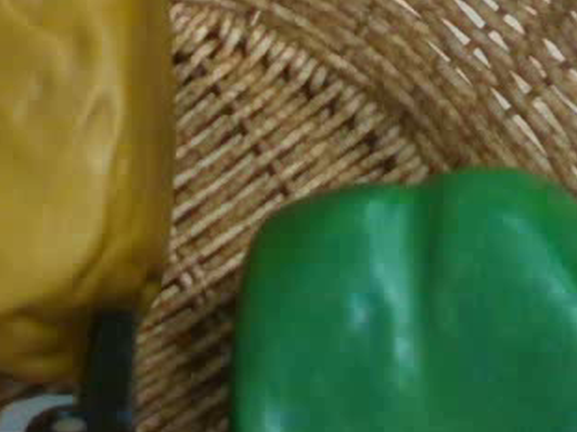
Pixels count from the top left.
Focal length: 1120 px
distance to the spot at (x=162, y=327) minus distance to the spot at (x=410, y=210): 5.4 centimeters
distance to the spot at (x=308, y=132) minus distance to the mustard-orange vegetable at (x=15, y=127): 5.8 centimeters
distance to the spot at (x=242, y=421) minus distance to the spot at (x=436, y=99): -5.8 centimeters
